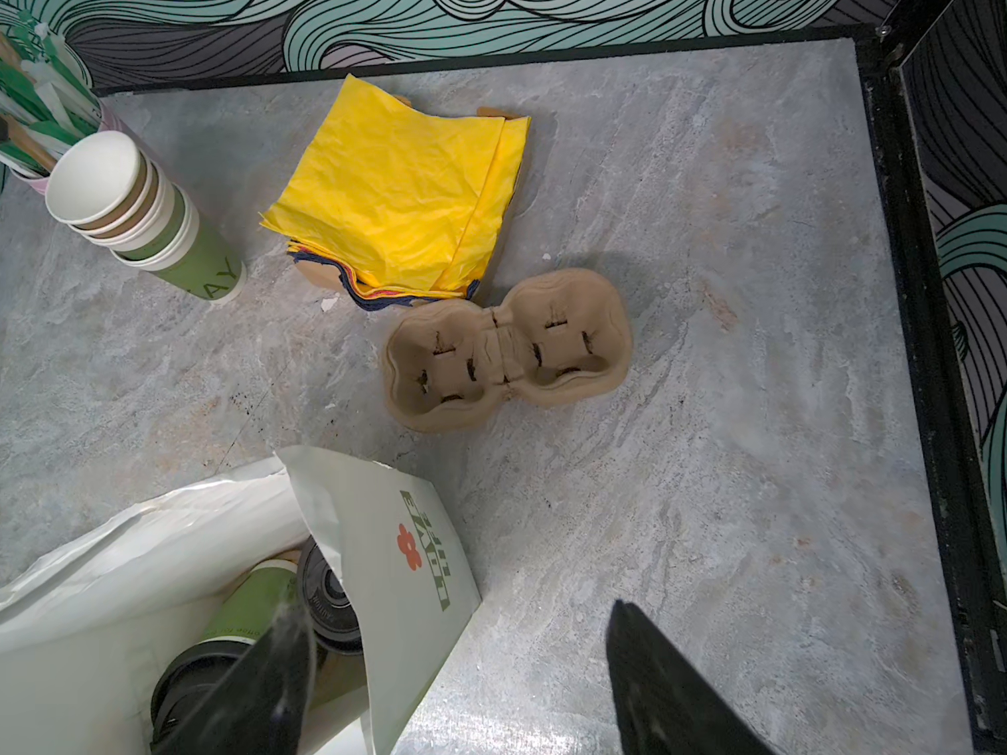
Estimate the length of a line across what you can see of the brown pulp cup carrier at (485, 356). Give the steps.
Physical size ≈ 21.6 cm
Edge pixels: (385, 381), (628, 321)
Size in pixels = √((628 - 385)² + (381 - 321)²) = 250 px
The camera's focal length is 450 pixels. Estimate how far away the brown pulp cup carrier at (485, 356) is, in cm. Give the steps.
Depth = focal length × physical size / size in pixels = 450 × 21.6 / 250 = 38.9 cm
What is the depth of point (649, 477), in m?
0.406
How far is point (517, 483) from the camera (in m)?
0.423
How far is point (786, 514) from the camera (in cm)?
38.1
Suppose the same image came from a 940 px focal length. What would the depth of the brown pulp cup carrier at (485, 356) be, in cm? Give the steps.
Depth = focal length × physical size / size in pixels = 940 × 21.6 / 250 = 81.2 cm
